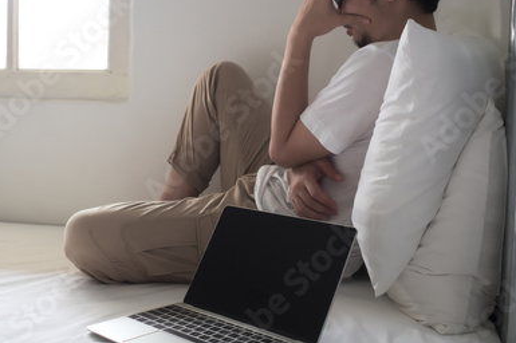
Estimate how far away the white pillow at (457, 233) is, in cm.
92.4
